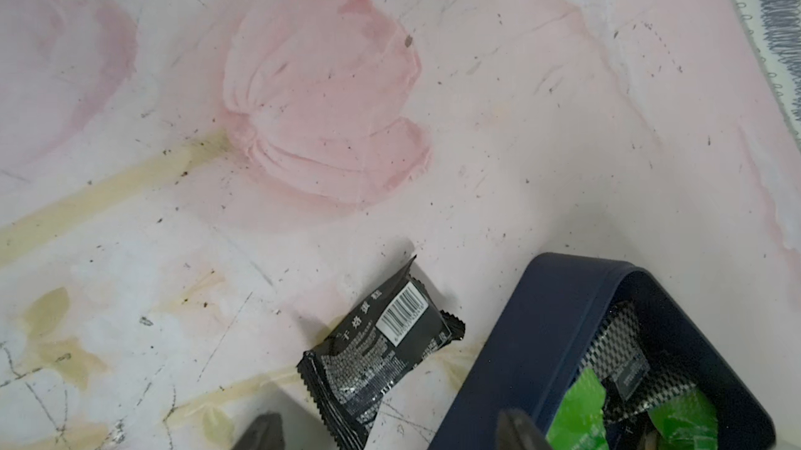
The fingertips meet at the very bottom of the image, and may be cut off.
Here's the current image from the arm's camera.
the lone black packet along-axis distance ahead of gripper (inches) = 3.2
